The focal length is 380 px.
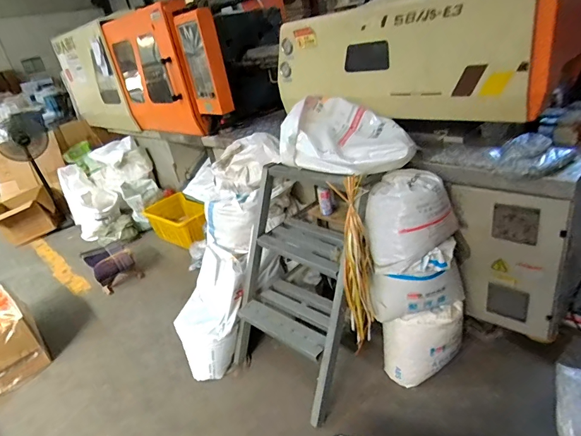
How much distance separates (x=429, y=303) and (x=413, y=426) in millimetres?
476

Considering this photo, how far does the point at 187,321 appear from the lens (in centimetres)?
181.3

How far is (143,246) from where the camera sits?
99.54 inches

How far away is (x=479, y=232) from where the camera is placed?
4.685 ft

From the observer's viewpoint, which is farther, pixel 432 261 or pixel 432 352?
pixel 432 352

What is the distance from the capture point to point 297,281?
2006 millimetres

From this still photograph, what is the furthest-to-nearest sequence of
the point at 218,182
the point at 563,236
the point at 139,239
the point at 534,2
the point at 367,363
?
1. the point at 139,239
2. the point at 218,182
3. the point at 367,363
4. the point at 563,236
5. the point at 534,2

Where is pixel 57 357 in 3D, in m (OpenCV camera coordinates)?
(-1.187, 0.710, 1.913)

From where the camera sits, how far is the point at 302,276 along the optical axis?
2.006m

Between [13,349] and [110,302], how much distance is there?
1.866 feet

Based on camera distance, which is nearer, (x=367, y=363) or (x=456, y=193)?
(x=456, y=193)

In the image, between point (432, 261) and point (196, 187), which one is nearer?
point (432, 261)

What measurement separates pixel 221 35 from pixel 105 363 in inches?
79.01

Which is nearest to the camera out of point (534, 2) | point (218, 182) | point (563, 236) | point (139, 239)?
point (534, 2)

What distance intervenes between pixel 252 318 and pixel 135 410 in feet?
2.178

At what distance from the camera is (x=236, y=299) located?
1.718m

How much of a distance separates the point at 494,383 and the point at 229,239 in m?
1.331

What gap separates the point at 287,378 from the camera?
1618 mm

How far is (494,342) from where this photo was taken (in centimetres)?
154.8

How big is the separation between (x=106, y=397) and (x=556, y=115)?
7.660ft

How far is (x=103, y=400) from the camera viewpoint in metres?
1.726

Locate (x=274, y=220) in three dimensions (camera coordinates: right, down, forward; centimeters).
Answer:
(-8.3, 1.4, 192.6)

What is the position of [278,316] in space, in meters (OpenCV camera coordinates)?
(-0.054, 0.424, 1.625)
